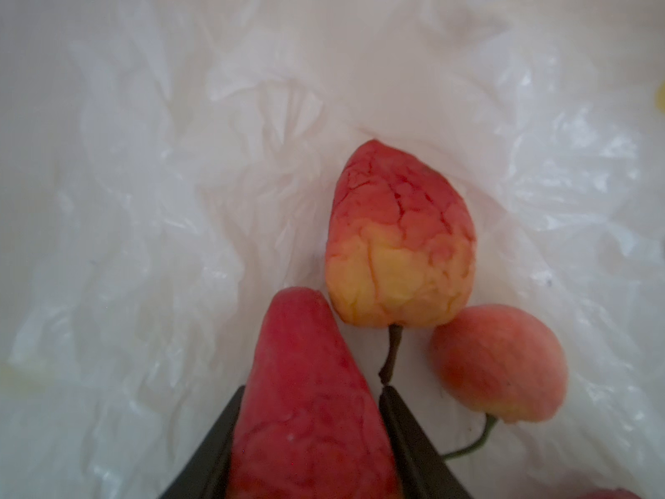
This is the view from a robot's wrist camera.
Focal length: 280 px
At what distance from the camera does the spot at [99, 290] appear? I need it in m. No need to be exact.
0.10

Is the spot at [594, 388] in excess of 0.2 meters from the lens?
nope

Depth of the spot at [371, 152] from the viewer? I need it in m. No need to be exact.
0.10

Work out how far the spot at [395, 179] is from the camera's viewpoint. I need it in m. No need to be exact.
0.09

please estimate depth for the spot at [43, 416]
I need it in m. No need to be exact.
0.09

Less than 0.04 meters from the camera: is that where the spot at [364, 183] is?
nope

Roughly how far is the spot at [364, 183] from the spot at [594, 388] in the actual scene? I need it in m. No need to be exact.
0.12

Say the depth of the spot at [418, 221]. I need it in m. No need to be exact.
0.08

